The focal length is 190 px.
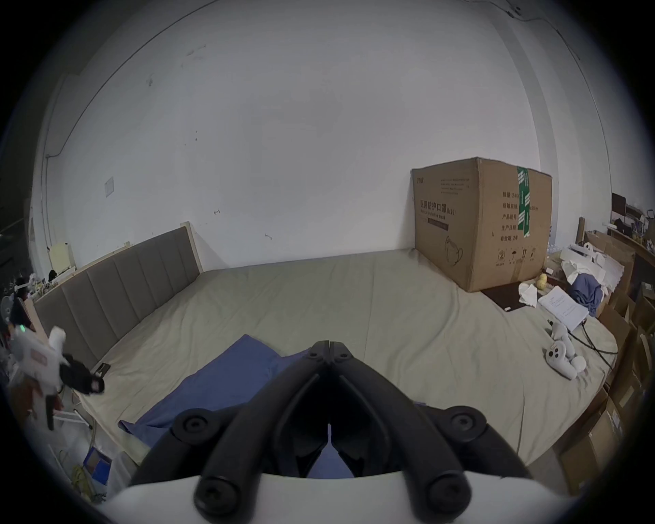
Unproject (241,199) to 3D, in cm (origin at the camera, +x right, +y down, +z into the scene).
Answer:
(-53.3, -39.4, 109.2)

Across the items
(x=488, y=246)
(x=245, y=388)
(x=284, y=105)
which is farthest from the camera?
(x=284, y=105)

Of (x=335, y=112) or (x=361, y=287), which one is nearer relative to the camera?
(x=361, y=287)

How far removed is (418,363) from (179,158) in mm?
1676

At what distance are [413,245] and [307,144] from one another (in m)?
0.904

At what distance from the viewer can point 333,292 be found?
0.755 m

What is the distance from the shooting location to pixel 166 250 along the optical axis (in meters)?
0.891

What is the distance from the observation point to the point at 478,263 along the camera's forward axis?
0.566 meters

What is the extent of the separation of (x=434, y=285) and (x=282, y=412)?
77.7cm

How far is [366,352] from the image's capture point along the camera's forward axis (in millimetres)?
443

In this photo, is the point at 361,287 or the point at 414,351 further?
the point at 361,287

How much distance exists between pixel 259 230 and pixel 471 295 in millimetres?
1165

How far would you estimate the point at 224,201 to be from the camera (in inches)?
43.04

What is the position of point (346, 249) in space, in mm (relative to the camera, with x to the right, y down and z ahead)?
(117, -80, 1197)

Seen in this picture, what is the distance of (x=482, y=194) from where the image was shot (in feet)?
1.571

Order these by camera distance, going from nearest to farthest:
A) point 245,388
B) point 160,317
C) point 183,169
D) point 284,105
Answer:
point 245,388 → point 160,317 → point 284,105 → point 183,169

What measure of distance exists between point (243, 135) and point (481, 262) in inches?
54.15

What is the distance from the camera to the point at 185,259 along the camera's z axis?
105.6 cm

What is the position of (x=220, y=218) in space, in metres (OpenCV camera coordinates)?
(-0.702, -0.287, 1.133)

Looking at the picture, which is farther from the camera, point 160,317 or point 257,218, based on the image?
point 257,218

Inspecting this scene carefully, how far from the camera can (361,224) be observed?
1141 millimetres

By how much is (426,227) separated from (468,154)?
2.171ft

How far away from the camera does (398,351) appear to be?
0.428 m
